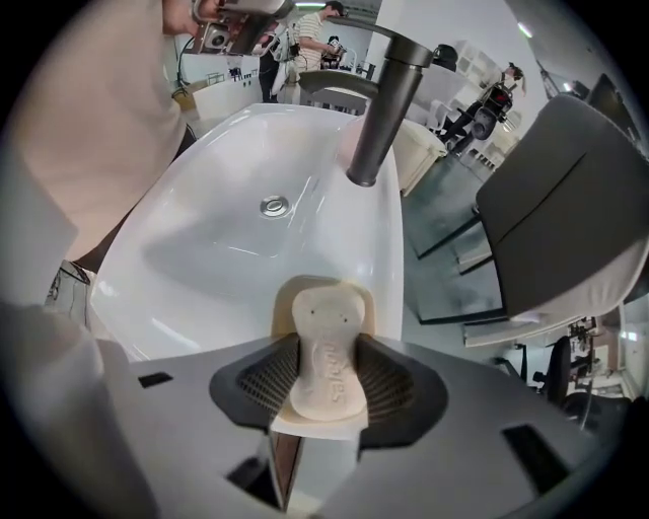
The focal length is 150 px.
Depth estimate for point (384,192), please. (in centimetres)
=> About 20.4 cm
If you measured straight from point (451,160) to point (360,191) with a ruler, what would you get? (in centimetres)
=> About 245.2 cm
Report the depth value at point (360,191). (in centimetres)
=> About 20.2 cm
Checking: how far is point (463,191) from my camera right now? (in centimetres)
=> About 121.6 cm
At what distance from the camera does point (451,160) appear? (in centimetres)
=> About 152.1 cm
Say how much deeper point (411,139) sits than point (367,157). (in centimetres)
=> About 42.5 cm
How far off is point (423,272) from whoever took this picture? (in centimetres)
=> About 72.1 cm
